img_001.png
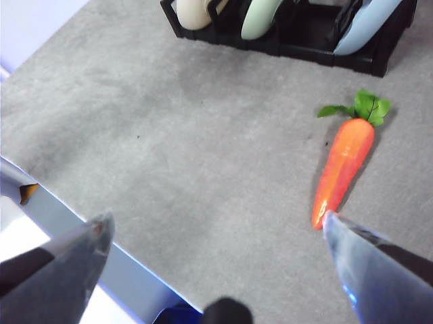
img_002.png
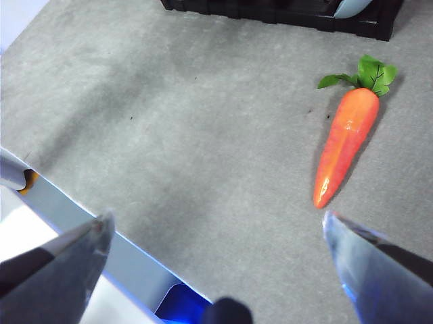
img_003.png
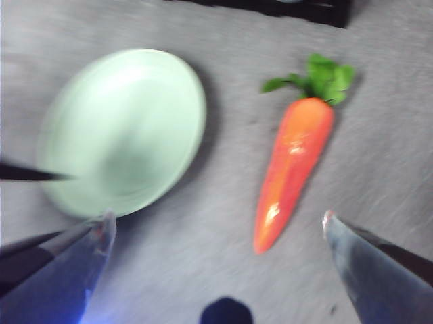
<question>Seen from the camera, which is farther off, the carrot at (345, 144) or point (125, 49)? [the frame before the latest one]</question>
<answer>point (125, 49)</answer>
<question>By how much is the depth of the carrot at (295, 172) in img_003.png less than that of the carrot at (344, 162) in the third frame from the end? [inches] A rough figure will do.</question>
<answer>4</answer>
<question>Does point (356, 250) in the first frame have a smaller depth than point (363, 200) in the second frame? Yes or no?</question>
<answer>Yes</answer>
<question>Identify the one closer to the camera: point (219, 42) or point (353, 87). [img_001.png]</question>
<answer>point (353, 87)</answer>
